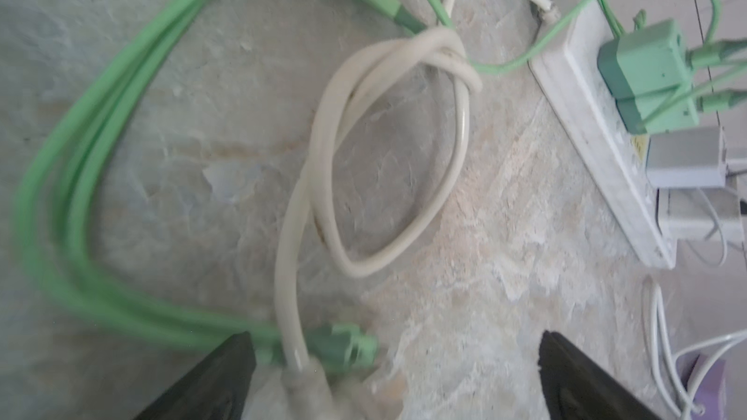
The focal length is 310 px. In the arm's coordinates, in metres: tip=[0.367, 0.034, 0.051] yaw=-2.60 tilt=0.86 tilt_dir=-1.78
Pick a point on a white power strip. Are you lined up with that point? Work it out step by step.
White power strip: pixel (565, 67)
Where the gripper would land if lowered vertically: (328, 316)
Gap right in the picture ≈ 0.164 m
Gap up in the picture ≈ 0.133 m
Picture right, in the arm's axes = (cos(yaw), sin(yaw)) = (cos(-2.60), sin(-2.60)) = (-0.857, -0.516)
Picture up, in the arm's axes = (-sin(yaw), cos(yaw)) = (0.516, -0.857)
Move = gap right × picture right + gap up × picture up = 0.164 × (-0.857, -0.516) + 0.133 × (0.516, -0.857) = (-0.072, -0.199) m
Goal = tip + move = (0.367, 0.034) + (-0.072, -0.199) = (0.295, -0.165) m
Distance to move = √((-0.072)² + (-0.199)²) = 0.212 m
Lined up (within 0.02 m)? 0.212 ≥ 0.02, so no
